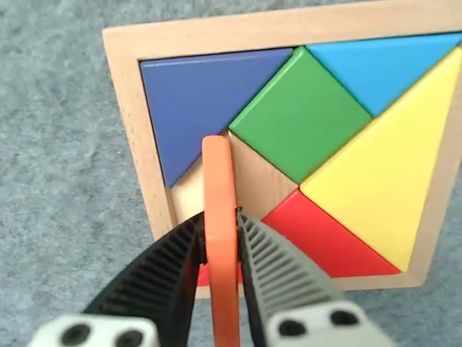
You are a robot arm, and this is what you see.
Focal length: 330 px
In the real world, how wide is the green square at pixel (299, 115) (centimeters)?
3.5
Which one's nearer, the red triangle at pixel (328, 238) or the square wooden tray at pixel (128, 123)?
square wooden tray
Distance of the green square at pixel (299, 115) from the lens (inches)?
4.3
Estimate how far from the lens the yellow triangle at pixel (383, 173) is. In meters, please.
0.120
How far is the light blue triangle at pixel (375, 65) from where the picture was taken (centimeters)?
10.2
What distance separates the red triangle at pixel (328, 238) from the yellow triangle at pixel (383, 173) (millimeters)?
35
